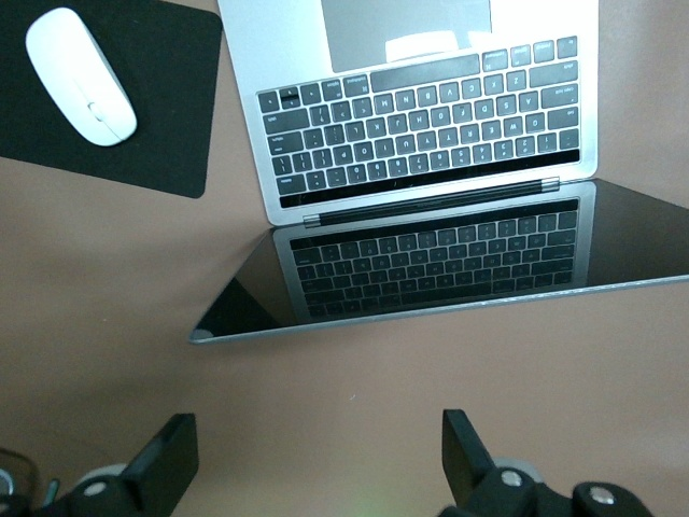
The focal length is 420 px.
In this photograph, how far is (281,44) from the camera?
0.349 metres

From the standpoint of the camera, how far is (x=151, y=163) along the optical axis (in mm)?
390

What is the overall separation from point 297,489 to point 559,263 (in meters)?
0.419

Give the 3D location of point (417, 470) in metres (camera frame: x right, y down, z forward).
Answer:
(0.080, 0.239, 0.480)

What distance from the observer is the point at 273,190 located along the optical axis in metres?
0.387

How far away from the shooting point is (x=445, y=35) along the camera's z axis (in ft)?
1.118

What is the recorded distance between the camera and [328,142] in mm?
371

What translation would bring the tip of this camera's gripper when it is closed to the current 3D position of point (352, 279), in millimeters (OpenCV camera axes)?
(13, -52, 104)

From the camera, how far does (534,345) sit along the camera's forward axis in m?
0.425

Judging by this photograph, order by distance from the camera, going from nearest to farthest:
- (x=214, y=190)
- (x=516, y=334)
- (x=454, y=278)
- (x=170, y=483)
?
(x=170, y=483)
(x=454, y=278)
(x=214, y=190)
(x=516, y=334)

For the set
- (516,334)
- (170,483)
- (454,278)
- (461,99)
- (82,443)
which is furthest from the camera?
(82,443)

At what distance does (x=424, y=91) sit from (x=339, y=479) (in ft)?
1.415

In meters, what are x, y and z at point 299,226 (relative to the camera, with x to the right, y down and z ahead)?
(-0.045, -0.034, 0.391)

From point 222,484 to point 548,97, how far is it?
540 millimetres

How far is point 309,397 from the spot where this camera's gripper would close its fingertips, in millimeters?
307

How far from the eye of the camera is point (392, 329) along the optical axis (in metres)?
0.428

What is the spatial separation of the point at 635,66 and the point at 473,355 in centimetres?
29.5

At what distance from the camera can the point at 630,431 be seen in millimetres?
449

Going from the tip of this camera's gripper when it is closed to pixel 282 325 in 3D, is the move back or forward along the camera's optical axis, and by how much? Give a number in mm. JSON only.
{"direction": "forward", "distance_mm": 57}

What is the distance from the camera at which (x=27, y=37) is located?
347 millimetres

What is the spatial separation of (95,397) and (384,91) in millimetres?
455

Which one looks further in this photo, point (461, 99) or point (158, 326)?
point (158, 326)

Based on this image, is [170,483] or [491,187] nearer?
[170,483]

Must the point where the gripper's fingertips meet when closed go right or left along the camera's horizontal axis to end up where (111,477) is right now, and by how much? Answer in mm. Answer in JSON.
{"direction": "left", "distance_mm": 53}

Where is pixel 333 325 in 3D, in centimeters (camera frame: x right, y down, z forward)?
(-0.8, 3.2, 21.7)

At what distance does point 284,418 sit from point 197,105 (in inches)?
13.24
